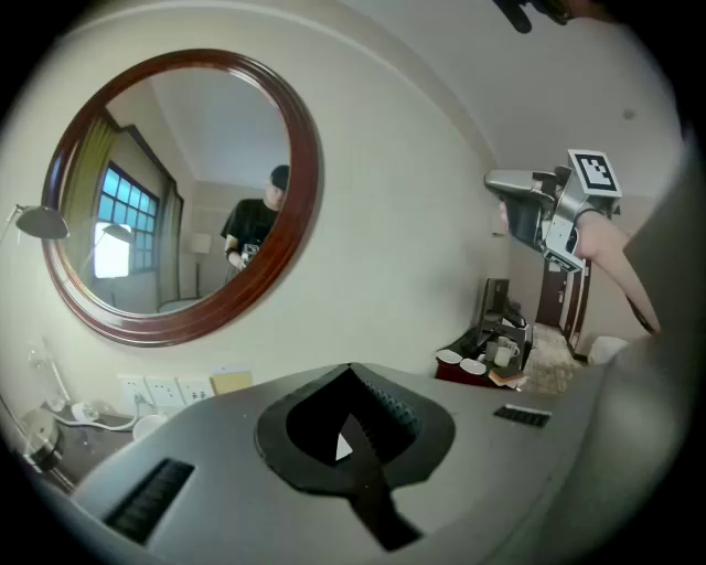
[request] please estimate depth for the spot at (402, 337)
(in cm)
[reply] Around 63.5 centimetres.
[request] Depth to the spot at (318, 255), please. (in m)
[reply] Around 0.434 metres.
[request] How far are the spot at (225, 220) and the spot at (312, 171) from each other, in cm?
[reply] Around 24.6 centimetres.
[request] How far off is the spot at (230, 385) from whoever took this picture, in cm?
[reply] Around 34.0 centimetres.
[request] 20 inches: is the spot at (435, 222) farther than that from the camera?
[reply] Yep.
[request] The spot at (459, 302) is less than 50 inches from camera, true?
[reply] Yep.
